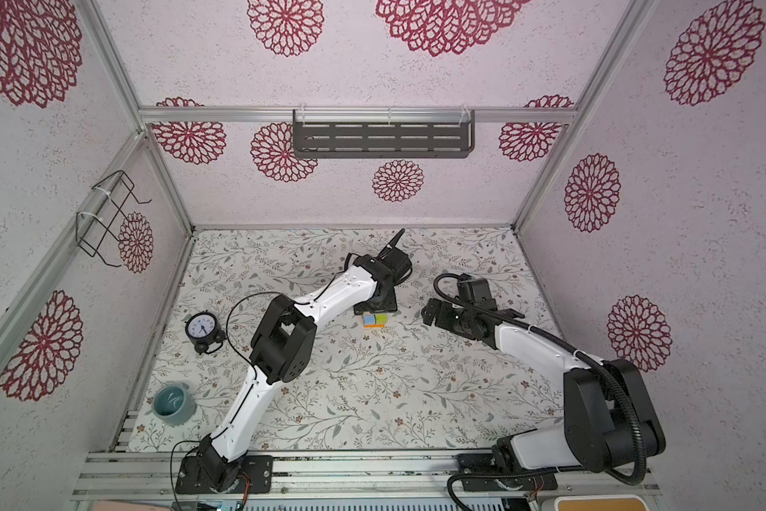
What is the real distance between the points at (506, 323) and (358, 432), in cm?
42.7
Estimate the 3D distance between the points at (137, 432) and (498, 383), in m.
0.88
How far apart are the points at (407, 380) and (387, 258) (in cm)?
33.3
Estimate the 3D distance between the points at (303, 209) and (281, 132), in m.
0.30
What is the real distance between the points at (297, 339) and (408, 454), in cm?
45.8
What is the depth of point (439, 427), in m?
0.82
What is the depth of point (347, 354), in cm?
93.9
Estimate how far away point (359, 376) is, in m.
0.90
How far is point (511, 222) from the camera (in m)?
1.27
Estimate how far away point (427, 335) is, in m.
0.97
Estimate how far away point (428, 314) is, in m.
0.85
